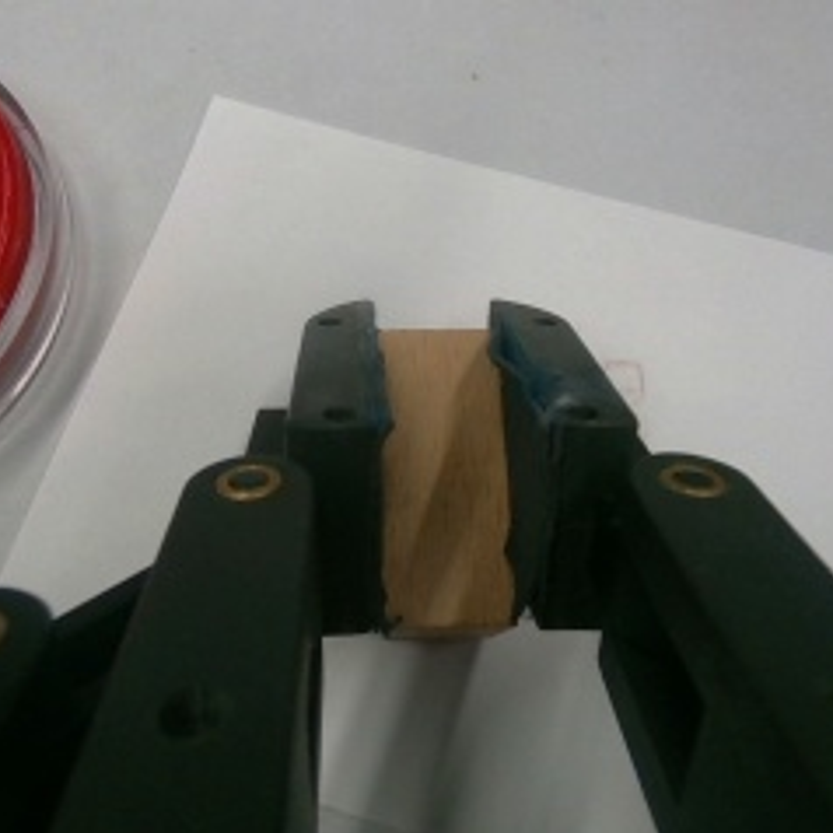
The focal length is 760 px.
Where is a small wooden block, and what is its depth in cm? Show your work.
Location: (446, 505)
Edges: (448, 330), (448, 635)
Size in pixels = 635 - 330 = 305 px
Real size ≈ 3.9 cm
Distance from the camera = focal length · real size / size in pixels = 760 · 3.9 / 305 = 9.7 cm
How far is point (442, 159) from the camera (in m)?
0.128
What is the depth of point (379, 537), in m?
0.083
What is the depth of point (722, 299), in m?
0.120
